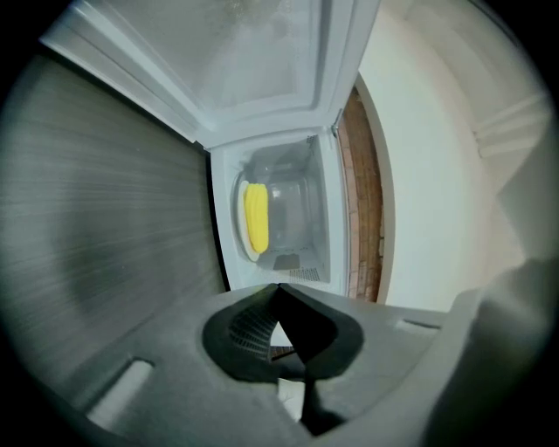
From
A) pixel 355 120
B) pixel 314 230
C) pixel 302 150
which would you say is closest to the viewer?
pixel 302 150

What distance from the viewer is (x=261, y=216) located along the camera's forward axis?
0.271m

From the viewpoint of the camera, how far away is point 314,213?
1.430 ft

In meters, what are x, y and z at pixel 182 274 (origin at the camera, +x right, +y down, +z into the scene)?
(-0.137, 0.074, 0.154)

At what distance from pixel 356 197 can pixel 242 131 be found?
0.673 meters

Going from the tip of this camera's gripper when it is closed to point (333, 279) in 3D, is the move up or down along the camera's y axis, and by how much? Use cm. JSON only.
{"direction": "down", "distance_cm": 5.4}

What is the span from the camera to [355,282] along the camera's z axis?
72.2 cm

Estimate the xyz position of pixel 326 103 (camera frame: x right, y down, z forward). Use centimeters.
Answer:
(5.9, -15.2, 12.9)

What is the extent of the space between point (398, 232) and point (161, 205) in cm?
87.2

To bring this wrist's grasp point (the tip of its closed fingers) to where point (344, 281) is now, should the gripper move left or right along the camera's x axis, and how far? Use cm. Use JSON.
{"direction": "right", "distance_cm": 11.3}

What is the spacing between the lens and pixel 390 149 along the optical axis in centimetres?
49.6

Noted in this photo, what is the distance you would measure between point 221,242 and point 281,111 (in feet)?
0.761

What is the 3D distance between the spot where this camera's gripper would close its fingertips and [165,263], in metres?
0.152

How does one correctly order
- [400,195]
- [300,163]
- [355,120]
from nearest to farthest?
[300,163] → [400,195] → [355,120]

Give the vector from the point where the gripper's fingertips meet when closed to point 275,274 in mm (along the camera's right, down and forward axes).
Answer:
(-18, 68, 180)

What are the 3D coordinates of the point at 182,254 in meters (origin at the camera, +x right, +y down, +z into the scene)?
(-0.138, 0.046, 0.161)

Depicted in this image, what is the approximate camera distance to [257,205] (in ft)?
0.863

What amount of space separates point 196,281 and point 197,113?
0.787ft

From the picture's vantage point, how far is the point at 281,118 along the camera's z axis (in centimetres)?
16.0

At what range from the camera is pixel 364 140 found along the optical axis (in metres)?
0.601

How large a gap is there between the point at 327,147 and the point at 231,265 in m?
0.272

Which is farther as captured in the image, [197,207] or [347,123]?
[347,123]

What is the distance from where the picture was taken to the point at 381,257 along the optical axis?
2.228 feet

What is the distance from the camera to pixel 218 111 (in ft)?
0.429

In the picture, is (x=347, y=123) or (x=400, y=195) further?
(x=347, y=123)

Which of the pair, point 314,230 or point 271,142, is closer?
point 271,142

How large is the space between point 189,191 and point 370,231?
0.829 m
